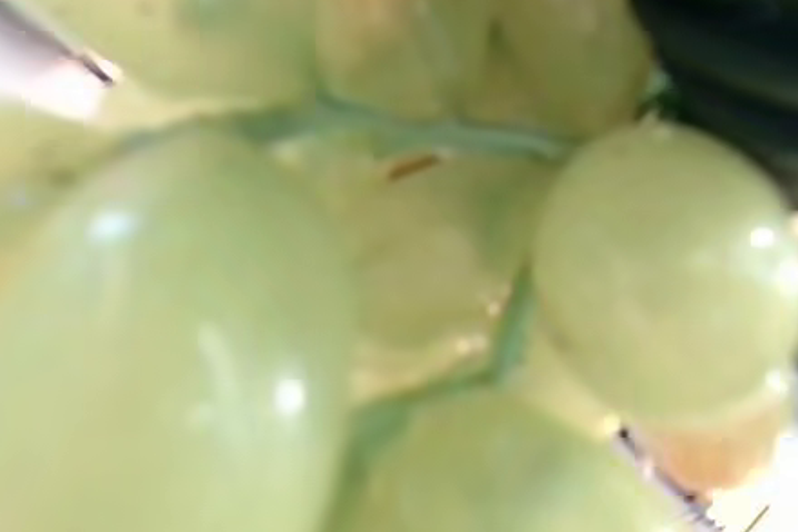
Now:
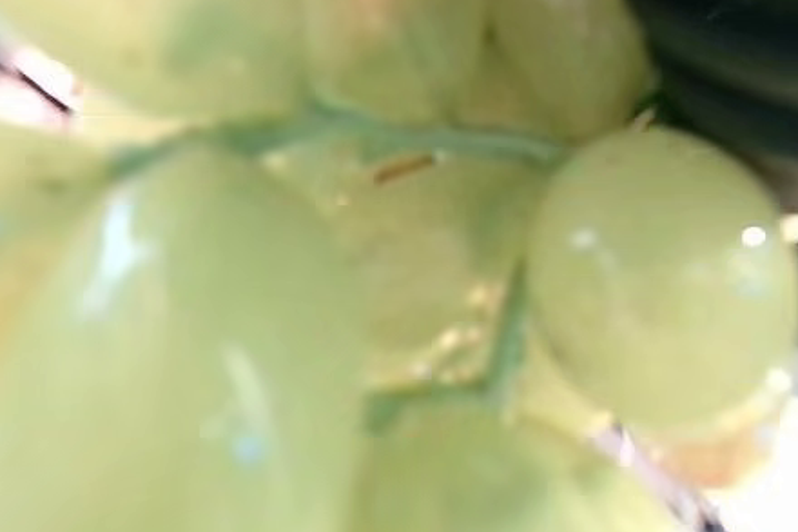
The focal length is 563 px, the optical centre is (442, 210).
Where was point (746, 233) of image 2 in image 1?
moved
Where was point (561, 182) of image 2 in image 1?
moved
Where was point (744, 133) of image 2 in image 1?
on the gripper
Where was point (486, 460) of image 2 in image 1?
moved
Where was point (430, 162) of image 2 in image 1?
moved
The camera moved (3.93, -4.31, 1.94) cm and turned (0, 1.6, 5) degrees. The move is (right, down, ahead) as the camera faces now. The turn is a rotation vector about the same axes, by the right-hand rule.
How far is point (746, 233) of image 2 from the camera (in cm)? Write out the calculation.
Match in image 1: it moved, so can't triangulate
Estimated depth ≈ 6.6 cm
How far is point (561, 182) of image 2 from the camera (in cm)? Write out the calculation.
Match in image 1: it moved, so can't triangulate
Estimated depth ≈ 7.2 cm
